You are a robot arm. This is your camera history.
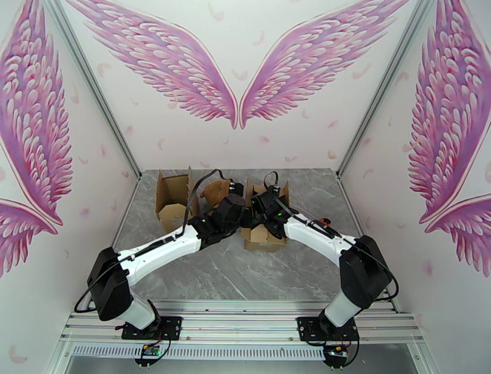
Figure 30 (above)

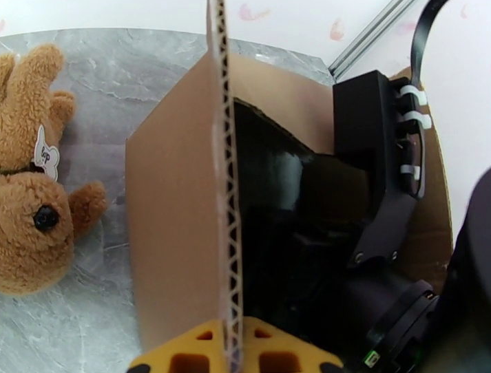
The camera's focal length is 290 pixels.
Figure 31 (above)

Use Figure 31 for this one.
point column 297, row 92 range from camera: 0.149 metres
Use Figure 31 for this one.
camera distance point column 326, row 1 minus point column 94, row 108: 0.152 metres
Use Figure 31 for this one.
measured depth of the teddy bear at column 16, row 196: 0.155 metres
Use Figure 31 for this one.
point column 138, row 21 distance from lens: 0.414 metres
